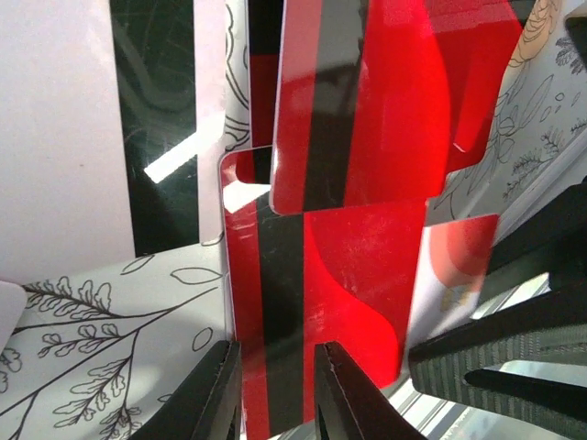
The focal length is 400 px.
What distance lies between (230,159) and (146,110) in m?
0.02

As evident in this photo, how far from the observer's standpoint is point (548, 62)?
13.2 centimetres

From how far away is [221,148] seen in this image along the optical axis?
0.237 feet

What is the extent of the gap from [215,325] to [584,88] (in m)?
0.16

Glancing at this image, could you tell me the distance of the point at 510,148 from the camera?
0.14 meters

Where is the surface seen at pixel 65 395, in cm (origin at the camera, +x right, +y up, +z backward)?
(-4.4, -3.4, -7.3)

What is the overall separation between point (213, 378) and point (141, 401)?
0.079ft

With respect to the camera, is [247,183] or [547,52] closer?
[247,183]

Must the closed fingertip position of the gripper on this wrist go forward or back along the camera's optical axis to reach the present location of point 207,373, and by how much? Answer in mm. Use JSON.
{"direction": "back", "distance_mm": 22}

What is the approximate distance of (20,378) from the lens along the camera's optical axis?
0.07m

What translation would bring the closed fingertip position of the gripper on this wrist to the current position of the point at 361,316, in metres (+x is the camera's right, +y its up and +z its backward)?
(0.022, 0.008, -0.013)

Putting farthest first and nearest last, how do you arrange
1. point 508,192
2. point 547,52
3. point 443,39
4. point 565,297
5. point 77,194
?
point 508,192 > point 547,52 > point 565,297 > point 443,39 > point 77,194

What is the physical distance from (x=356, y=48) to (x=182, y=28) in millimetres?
32

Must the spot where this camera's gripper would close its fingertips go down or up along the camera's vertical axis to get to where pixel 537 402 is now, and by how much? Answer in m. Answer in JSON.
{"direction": "down", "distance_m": 0.019}

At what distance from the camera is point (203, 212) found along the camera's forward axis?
75 millimetres

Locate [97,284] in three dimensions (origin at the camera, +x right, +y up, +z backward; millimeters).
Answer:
(-35, -11, -68)

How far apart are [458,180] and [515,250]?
0.03 metres

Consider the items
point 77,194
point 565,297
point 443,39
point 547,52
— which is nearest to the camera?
point 77,194

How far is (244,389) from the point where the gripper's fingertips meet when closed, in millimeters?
12

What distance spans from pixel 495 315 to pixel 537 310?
0.01 metres

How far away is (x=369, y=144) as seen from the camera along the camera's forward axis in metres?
0.08

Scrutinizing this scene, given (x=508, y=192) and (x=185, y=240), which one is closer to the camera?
(x=185, y=240)

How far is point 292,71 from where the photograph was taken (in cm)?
7.0

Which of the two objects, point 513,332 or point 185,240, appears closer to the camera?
point 185,240

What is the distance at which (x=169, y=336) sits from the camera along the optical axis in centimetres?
8.3

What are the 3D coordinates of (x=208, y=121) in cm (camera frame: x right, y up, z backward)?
(-1.5, 1.7, -6.9)

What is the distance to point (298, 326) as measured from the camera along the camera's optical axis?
0.325ft
